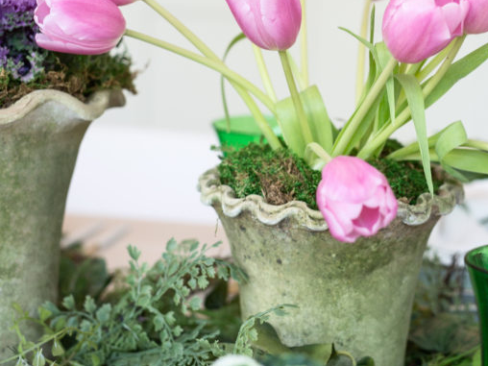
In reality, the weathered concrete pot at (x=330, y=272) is 5.6 inches wide.
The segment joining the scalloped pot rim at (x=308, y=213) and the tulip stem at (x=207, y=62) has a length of 4.7 inches.
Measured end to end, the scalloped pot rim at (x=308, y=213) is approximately 6.1 inches.
